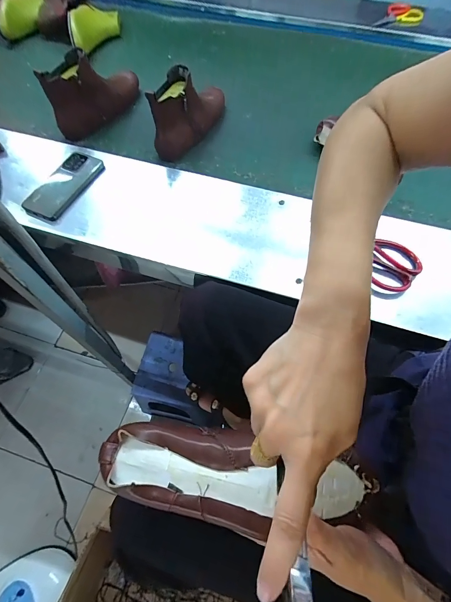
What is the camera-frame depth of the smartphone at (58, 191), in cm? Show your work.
Edge pixels: (34, 216), (94, 157)
Real span across the view: about 17.0 cm
Apparent span = sqrt((94 - 34)^2 + (216 - 157)^2) = 84 px
Focal length: about 300 px
Depth = focal length * real span / apparent span = 300 * 17.0 / 84 = 60.7 cm
